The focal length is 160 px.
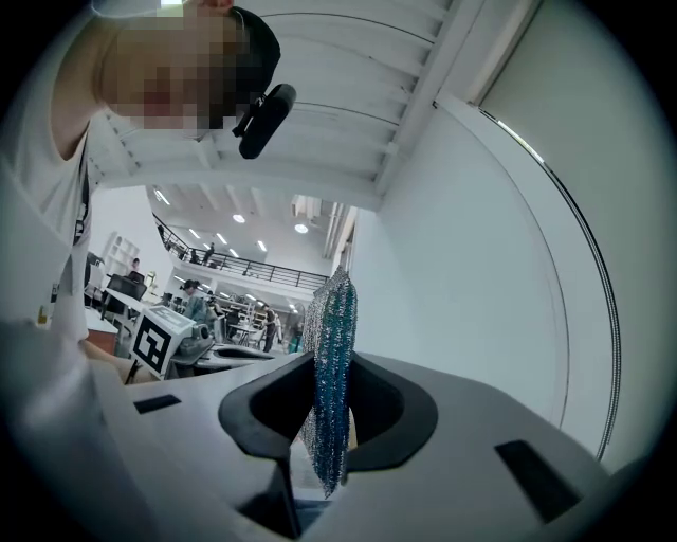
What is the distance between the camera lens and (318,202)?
15.491 ft

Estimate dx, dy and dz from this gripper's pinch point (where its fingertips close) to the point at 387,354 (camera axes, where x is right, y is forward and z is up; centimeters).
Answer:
(31.5, 78.1, -46.9)

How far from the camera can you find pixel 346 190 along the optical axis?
1.554m

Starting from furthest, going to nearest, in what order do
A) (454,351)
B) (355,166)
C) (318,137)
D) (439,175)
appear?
(355,166) → (318,137) → (439,175) → (454,351)

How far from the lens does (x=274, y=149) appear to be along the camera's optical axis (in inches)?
53.93

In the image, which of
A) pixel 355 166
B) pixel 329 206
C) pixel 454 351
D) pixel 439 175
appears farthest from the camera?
pixel 329 206

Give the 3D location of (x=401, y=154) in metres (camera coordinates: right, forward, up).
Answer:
(0.553, 1.150, 0.994)

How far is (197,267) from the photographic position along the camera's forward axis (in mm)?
5259

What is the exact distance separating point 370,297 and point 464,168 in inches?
47.22

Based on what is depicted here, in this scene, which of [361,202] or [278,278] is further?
[278,278]

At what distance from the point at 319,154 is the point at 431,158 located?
3.582ft

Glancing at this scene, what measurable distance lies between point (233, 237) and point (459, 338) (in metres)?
6.834

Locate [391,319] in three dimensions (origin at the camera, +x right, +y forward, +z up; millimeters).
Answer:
(348, 966, -321)

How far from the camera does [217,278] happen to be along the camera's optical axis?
5.403 metres

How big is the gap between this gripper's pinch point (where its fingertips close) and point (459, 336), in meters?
0.567

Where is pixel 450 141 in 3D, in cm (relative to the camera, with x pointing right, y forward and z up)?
(61.1, 61.8, 69.3)

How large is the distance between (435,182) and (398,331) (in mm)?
878

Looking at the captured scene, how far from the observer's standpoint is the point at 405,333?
30.43 inches

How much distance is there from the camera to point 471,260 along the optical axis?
0.470m

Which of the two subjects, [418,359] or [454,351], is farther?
[418,359]

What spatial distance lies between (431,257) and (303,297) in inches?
221.02

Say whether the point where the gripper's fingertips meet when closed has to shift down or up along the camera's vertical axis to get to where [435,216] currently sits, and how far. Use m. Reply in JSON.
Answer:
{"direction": "up", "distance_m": 0.325}

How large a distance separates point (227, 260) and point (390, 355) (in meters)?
6.890

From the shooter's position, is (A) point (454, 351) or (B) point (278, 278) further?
(B) point (278, 278)

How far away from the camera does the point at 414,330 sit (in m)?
0.708

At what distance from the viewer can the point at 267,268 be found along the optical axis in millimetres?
5927

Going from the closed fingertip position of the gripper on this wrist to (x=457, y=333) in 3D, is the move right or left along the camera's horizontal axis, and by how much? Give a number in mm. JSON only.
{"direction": "right", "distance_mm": 421}
